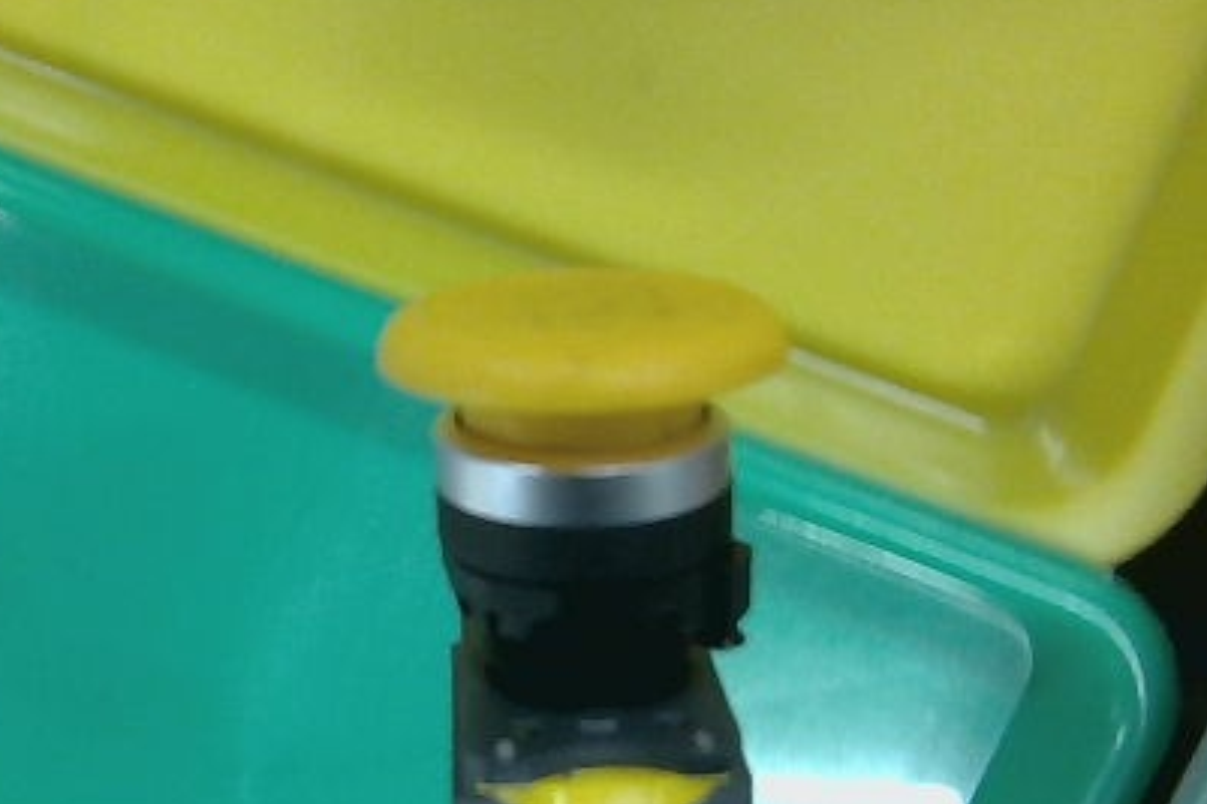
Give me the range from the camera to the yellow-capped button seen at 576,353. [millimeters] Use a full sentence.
In this image, the depth of the yellow-capped button seen at 576,353 is roughly 125 millimeters.

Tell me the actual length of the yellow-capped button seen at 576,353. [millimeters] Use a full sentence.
The maximum extent of the yellow-capped button seen at 576,353 is roughly 38 millimeters.

